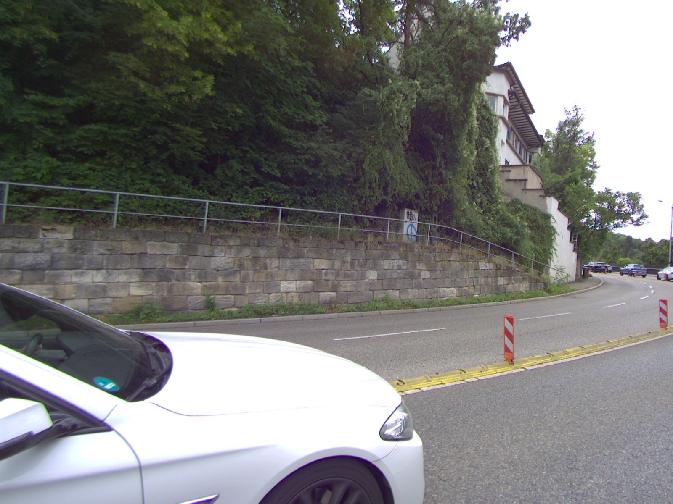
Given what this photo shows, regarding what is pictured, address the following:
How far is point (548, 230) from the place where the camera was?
75.6 ft

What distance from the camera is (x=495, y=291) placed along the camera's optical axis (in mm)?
16763

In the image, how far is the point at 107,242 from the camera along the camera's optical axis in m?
9.41

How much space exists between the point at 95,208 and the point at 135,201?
141cm

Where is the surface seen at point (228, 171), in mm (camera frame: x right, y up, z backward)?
(-3166, 2265, -12350)

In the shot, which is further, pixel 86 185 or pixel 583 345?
pixel 86 185

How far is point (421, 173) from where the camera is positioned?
16.5m

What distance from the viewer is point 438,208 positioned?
58.0ft

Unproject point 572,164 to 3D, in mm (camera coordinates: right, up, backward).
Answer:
(22259, 7913, -37992)

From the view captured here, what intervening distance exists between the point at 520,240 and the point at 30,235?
20.0 m

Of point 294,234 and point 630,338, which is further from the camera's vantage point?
point 294,234

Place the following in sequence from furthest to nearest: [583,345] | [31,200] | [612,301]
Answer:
[612,301] > [31,200] > [583,345]

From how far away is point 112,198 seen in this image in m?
11.0

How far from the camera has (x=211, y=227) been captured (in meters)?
12.2

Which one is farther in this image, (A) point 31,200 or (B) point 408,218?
(B) point 408,218

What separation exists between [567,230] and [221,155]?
24568 millimetres

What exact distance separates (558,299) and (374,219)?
28.2ft

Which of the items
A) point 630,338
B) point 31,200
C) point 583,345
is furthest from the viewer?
point 31,200

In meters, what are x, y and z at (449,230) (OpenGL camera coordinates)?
(5.13, 0.94, -18.59)

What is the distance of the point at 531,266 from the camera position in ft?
76.2

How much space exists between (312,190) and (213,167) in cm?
388

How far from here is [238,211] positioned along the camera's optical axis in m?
12.8

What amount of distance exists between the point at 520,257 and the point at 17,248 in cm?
2078
